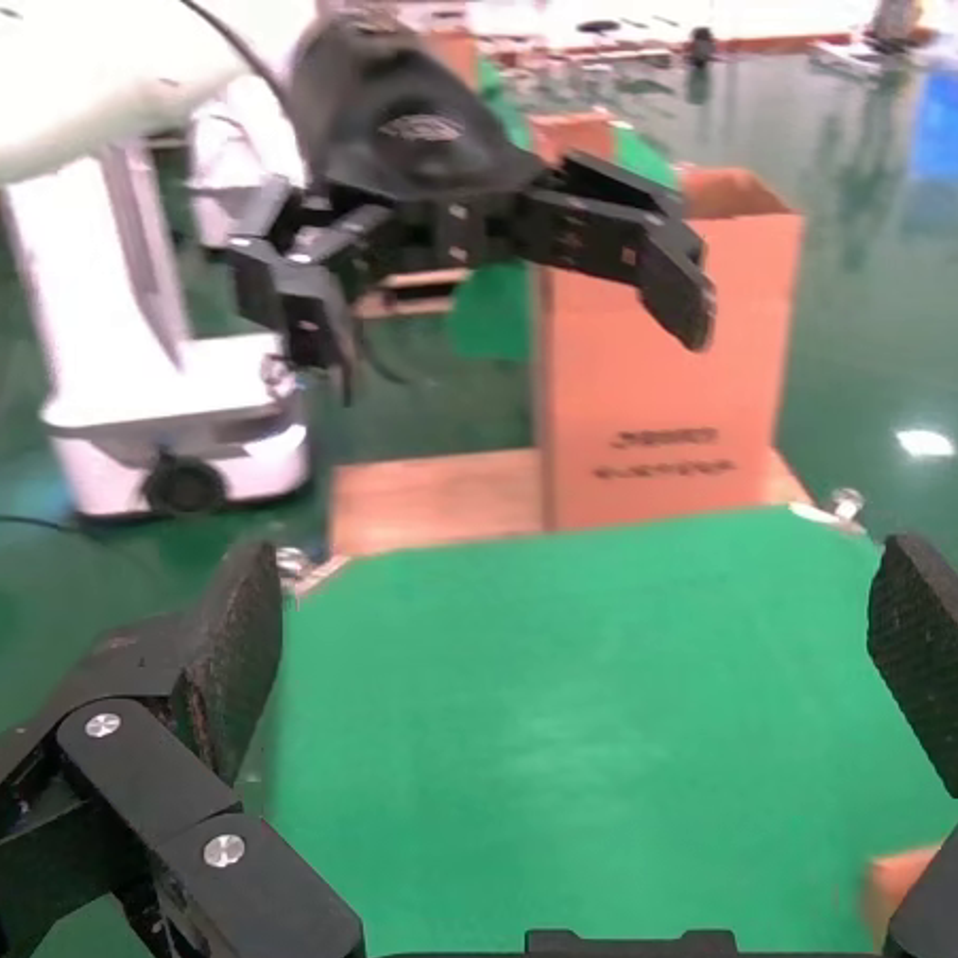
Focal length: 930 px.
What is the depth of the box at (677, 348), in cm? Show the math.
Physical span: about 41.1 cm
Edge pixels: (536, 348), (787, 348)
Span in pixels = 787 - 536 = 251 px
Depth = focal length * physical span / span in pixels = 930 * 41.1 / 251 = 152.3 cm
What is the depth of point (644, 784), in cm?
70.8
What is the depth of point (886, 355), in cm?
262.8
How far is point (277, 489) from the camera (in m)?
2.381
